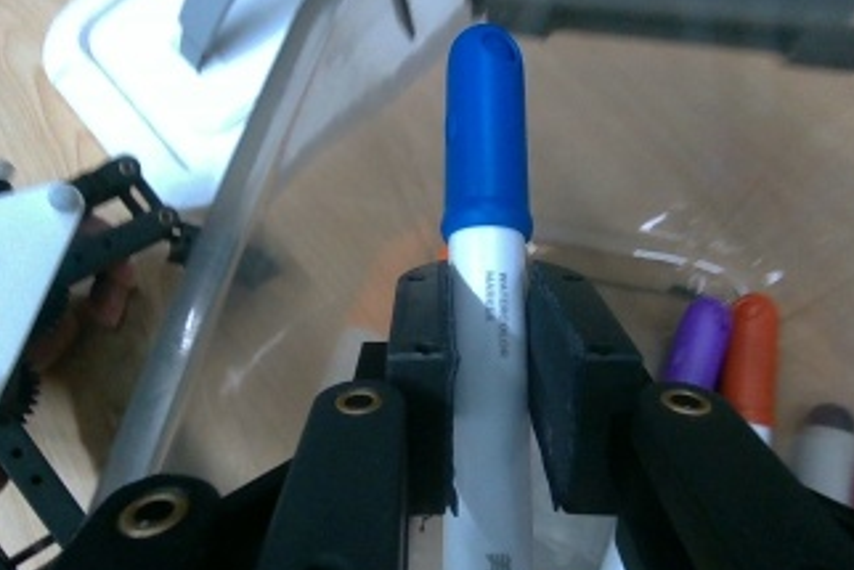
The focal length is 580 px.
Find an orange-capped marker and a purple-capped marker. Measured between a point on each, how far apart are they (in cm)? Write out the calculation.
Orange-capped marker: pixel (751, 353), depth ≈ 19.6 cm
Purple-capped marker: pixel (701, 340), depth ≈ 19.7 cm
Gap in the image plane ≈ 1.7 cm
Depth gap = 19.7 - 19.6 = 0.1 cm
Distance = √(gap in the image plane² + depth gap²) = √(1.7² + 0.1²) = 1.7 cm
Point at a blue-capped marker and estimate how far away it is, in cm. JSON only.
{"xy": [486, 139], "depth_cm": 11.9}
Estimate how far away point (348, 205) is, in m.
0.26
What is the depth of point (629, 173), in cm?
24.4
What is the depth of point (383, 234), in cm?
25.2
